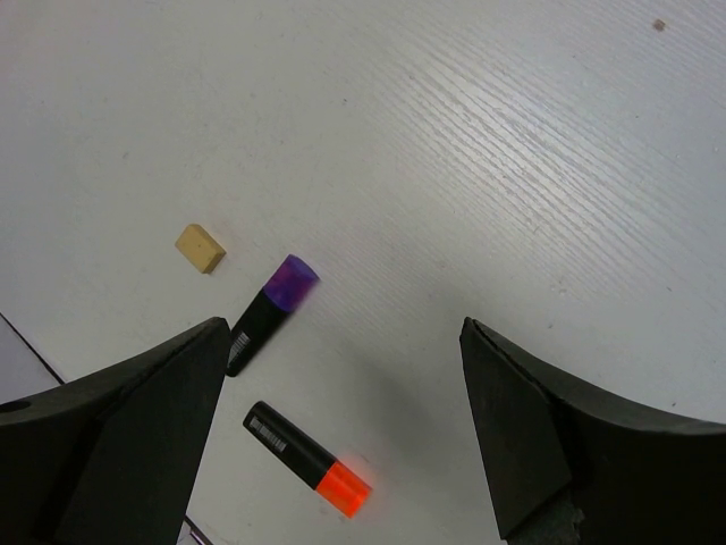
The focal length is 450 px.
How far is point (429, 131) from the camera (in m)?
0.286
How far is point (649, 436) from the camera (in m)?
0.053
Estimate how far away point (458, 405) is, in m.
0.296
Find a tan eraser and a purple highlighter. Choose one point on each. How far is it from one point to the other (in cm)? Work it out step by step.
Tan eraser: pixel (200, 248), depth ≈ 32.9 cm
Purple highlighter: pixel (270, 312), depth ≈ 31.3 cm
Gap in the image plane ≈ 7.3 cm
Depth gap = 32.9 − 31.3 = 1.6 cm
Distance = √(gap in the image plane² + depth gap²) = √(7.3² + 1.6²) = 7.5 cm
